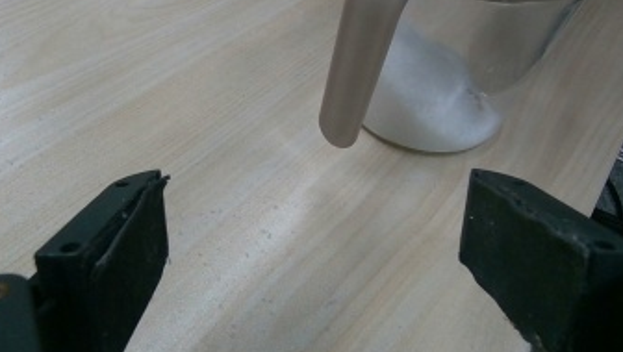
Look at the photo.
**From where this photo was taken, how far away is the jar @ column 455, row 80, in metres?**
Looks like 0.161 m.

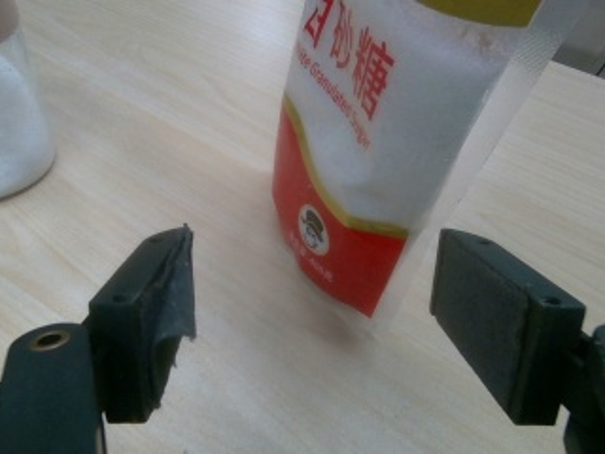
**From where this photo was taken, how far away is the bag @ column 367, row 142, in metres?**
Looks like 0.136 m.

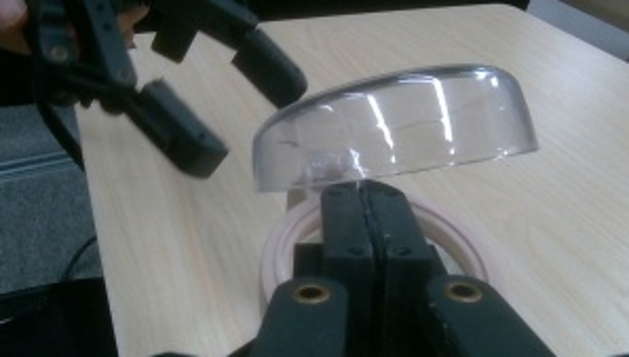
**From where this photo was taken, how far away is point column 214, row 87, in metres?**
Looks like 0.419 m.

